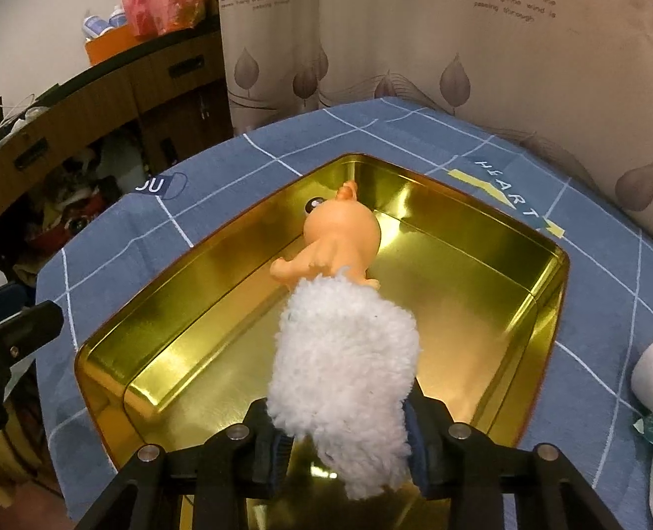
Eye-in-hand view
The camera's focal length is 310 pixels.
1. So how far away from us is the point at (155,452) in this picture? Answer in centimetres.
About 6.2 centimetres
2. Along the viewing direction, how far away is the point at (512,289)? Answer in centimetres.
About 18.6 centimetres
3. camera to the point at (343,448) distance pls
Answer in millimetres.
About 74 millimetres
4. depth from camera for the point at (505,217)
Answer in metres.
About 0.169 metres
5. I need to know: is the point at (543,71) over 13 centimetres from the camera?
Yes
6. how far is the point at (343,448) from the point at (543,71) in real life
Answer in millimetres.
About 433 millimetres
